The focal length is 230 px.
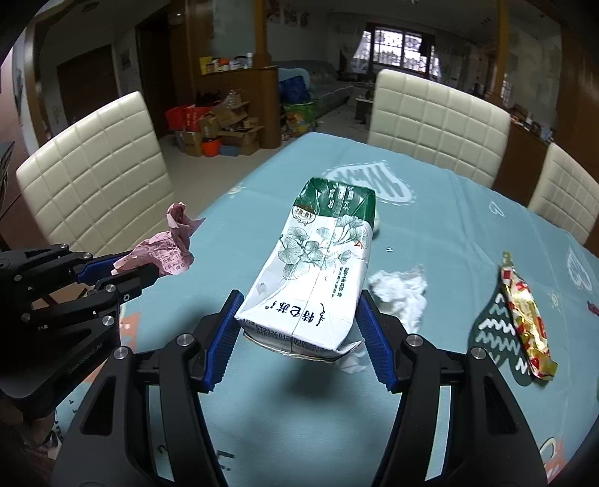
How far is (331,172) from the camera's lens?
1.332 feet

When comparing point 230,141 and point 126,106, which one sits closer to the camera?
point 126,106

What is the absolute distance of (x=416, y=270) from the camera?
0.756ft

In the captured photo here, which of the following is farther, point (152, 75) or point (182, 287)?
point (152, 75)

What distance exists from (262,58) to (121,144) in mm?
1882

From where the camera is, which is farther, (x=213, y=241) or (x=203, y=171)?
(x=203, y=171)

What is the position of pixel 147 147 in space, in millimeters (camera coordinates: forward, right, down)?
(464, -388, -239)

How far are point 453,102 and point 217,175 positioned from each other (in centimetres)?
184.2

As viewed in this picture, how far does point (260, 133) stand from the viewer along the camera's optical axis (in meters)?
2.129

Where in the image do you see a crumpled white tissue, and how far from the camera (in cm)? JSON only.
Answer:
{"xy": [401, 289], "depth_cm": 19.8}

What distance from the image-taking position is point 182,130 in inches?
81.24

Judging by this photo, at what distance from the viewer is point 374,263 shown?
0.263 metres

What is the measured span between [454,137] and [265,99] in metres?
1.898

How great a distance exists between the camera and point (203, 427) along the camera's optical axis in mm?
42

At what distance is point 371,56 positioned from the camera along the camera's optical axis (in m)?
3.974

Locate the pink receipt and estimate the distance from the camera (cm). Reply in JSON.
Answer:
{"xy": [169, 247], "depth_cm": 15.8}

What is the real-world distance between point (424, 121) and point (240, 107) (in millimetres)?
1929

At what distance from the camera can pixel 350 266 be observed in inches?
4.43

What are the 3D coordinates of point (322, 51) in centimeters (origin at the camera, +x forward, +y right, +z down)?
(396.2, 53.0, -431.3)
